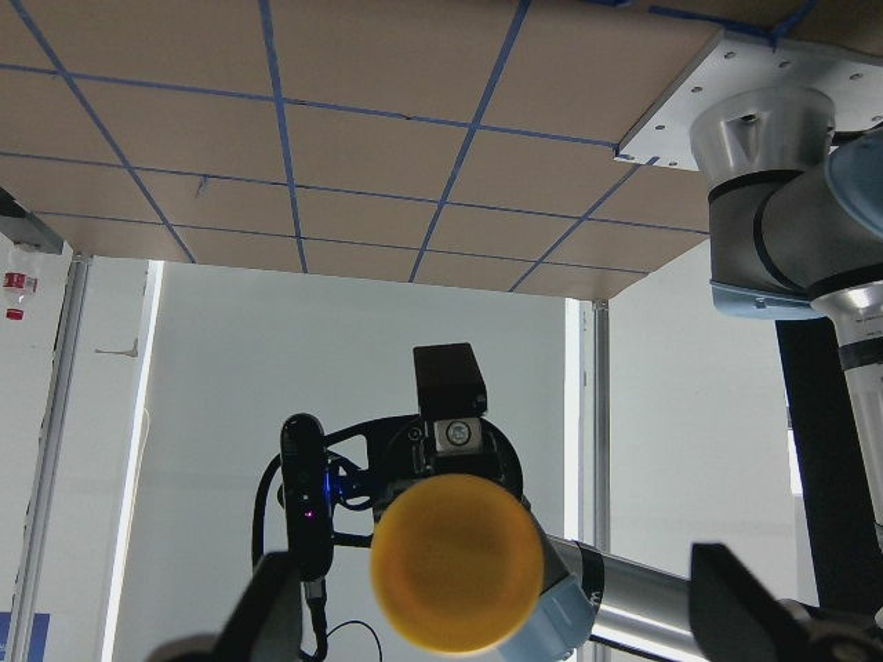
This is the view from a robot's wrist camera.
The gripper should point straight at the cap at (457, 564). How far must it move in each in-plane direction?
0.009 m to the left / 0.001 m down

